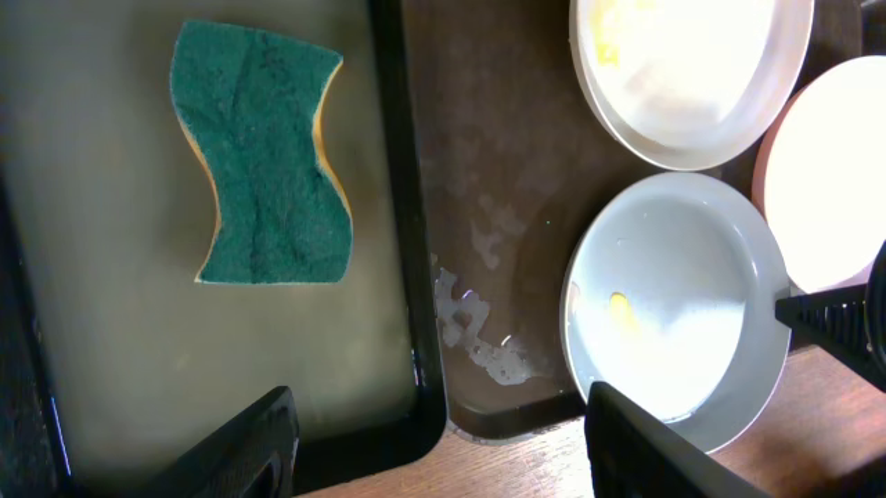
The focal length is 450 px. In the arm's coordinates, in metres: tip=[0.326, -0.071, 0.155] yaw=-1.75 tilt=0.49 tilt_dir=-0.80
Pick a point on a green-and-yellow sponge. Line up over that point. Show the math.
Green-and-yellow sponge: at (251, 76)
Where the gripper would land: (354, 291)
Gap right in the picture ≈ -0.049 m
Gap up in the picture ≈ 0.103 m
Picture right, in the arm's axes = (cos(yaw), sin(yaw)) = (cos(-1.75), sin(-1.75)) = (-0.178, -0.984)
Picture up, in the arm's axes = (-sin(yaw), cos(yaw)) = (0.984, -0.178)
Move = gap right × picture right + gap up × picture up = -0.049 × (-0.178, -0.984) + 0.103 × (0.984, -0.178) = (0.110, 0.030) m
New position = tip + move = (0.326, -0.071) + (0.110, 0.030) = (0.436, -0.041) m
Distance to move = √(0.110² + 0.030²) = 0.114 m
Lined up already (within 0.02 m)? 0.114 ≥ 0.02, so no
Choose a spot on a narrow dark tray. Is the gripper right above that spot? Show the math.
Narrow dark tray: at (339, 458)
Where the gripper would land: (354, 291)
Gap right in the picture ≈ -0.009 m
Gap up in the picture ≈ -0.088 m
Picture right, in the arm's axes = (cos(yaw), sin(yaw)) = (cos(-1.75), sin(-1.75)) = (-0.178, -0.984)
Picture up, in the arm's axes = (-sin(yaw), cos(yaw)) = (0.984, -0.178)
Move = gap right × picture right + gap up × picture up = -0.009 × (-0.178, -0.984) + (-0.088) × (0.984, -0.178) = (-0.085, 0.025) m
New position = tip + move = (0.326, -0.071) + (-0.085, 0.025) = (0.241, -0.046) m
Distance to move = √((-0.085)² + 0.025²) = 0.089 m
Lined up (within 0.02 m)? 0.089 ≥ 0.02, so no
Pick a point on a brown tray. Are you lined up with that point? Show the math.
Brown tray: at (528, 166)
Where the gripper would land: (354, 291)
Gap right in the picture ≈ 0.106 m
Gap up in the picture ≈ 0.074 m
Picture right, in the arm's axes = (cos(yaw), sin(yaw)) = (cos(-1.75), sin(-1.75)) = (-0.178, -0.984)
Picture up, in the arm's axes = (-sin(yaw), cos(yaw)) = (0.984, -0.178)
Move = gap right × picture right + gap up × picture up = 0.106 × (-0.178, -0.984) + 0.074 × (0.984, -0.178) = (0.054, -0.117) m
New position = tip + move = (0.326, -0.071) + (0.054, -0.117) = (0.380, -0.188) m
Distance to move = √(0.054² + (-0.117)²) = 0.129 m
Lined up (within 0.02 m)? 0.129 ≥ 0.02, so no
